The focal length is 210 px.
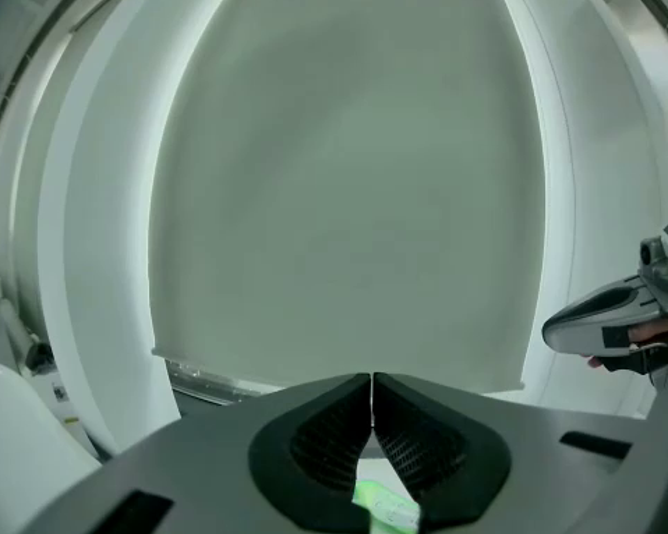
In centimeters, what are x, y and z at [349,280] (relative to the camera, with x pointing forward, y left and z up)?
(34.6, -2.5, -2.3)

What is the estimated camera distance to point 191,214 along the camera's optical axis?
14.82 inches

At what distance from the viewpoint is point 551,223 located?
276 millimetres

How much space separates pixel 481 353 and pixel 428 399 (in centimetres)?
38.0

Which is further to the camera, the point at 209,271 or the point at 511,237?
the point at 209,271

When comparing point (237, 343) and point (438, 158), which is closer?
point (438, 158)

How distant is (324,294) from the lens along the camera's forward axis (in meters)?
0.354

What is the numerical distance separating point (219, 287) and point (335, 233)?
239 mm

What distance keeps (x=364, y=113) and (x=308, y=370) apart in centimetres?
47.1

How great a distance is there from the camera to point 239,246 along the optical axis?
368 mm

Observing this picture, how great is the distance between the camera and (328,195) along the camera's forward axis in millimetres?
338

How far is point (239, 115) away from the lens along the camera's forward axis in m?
0.347

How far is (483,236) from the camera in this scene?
30.6 cm

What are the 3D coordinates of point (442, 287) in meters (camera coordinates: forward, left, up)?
(0.325, -0.183, -0.036)

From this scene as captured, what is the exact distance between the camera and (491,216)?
0.987 ft

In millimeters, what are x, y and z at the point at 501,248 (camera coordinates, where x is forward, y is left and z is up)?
(303, -295, 35)

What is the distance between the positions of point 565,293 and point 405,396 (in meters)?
0.428

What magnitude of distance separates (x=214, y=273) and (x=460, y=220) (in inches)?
17.77

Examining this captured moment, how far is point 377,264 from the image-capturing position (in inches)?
13.27

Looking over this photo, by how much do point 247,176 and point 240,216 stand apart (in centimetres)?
7.2
